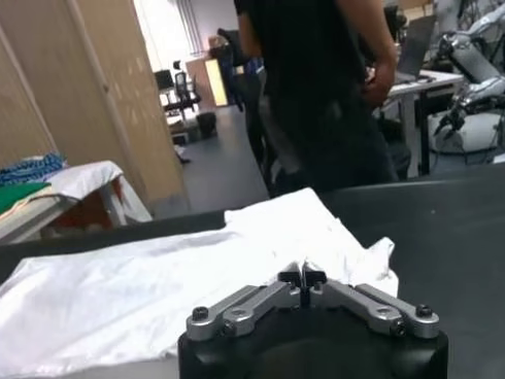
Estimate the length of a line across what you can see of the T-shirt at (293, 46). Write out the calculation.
Actual span: about 26.2 cm
Edges: (263, 57), (349, 28)
Apparent span = sqrt((349 - 263)^2 + (57 - 28)^2) = 91 px
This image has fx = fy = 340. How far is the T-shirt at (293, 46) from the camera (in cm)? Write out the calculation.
Distance from the camera = focal length * actual span / apparent span = 340 * 26.2 / 91 = 97.9 cm
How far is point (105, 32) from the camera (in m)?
2.19
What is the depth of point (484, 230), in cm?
41.7
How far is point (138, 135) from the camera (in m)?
2.46
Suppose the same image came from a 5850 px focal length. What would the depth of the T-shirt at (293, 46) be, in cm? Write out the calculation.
Distance from the camera = focal length * actual span / apparent span = 5850 * 26.2 / 91 = 1684.3 cm
